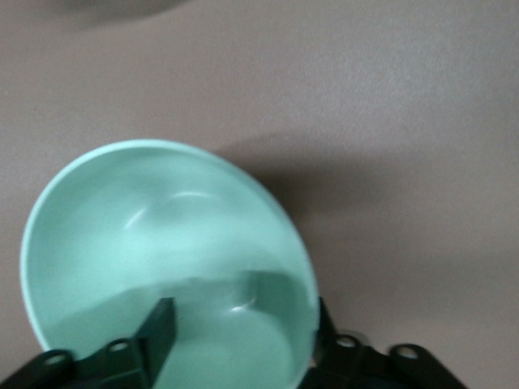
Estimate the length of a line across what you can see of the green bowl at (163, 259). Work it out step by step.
True size ≈ 13.0 cm
Opposite edges: (20, 264), (310, 264)
Apparent size = 310 - 20 = 290 px
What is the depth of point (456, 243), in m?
0.15
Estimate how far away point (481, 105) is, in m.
0.14
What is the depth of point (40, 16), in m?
0.17
